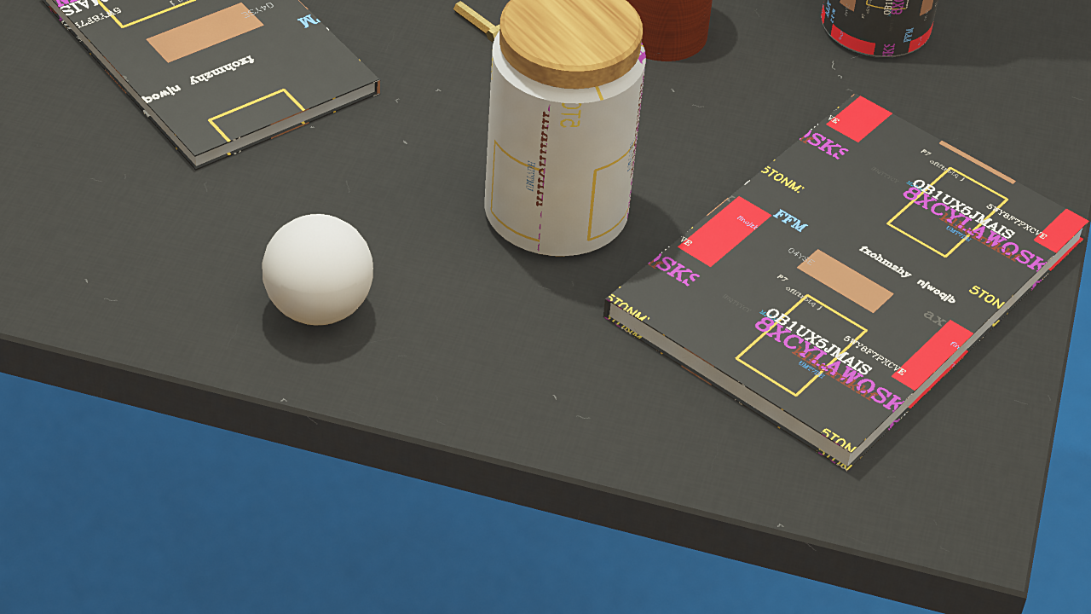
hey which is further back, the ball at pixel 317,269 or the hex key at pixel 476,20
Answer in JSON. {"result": "hex key"}
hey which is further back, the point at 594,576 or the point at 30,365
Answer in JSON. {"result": "point at 594,576"}
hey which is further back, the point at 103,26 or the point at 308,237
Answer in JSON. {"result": "point at 103,26"}
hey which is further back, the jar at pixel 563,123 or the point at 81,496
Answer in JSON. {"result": "point at 81,496"}
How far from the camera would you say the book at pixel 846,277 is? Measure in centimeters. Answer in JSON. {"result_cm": 121.6}
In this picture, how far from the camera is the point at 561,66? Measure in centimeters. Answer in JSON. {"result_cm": 114.2}
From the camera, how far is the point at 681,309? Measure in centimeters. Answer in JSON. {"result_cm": 119.2}
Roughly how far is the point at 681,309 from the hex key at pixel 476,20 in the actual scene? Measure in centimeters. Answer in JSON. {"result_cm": 26.5}
